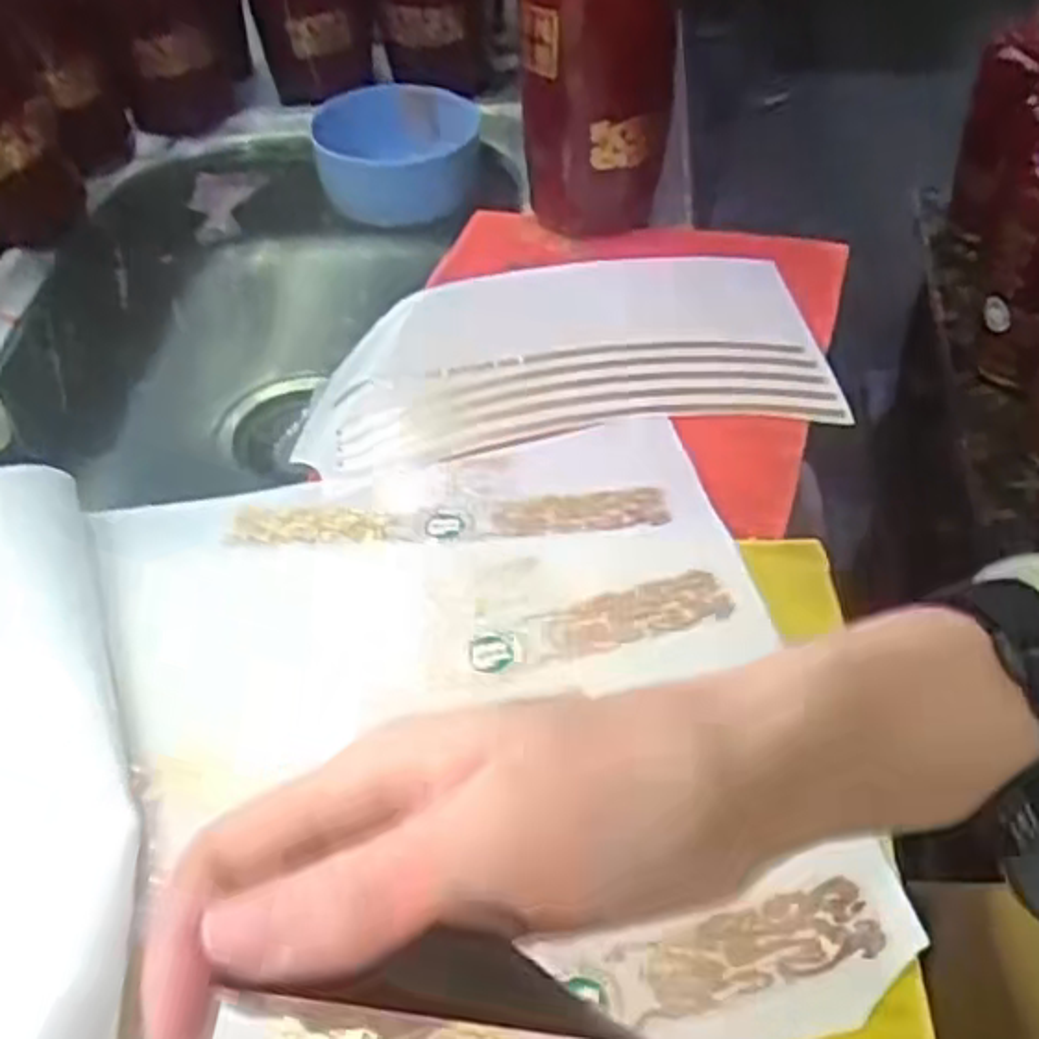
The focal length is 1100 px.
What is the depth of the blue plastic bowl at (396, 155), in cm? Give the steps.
Endpoints: (313, 154), (478, 154)
Physical size ≈ 10.9 cm
Size in pixels = 478 - 313 = 165 px
Distance = focal length · physical size / size in pixels = 1100 · 10.9 / 165 = 72.7 cm
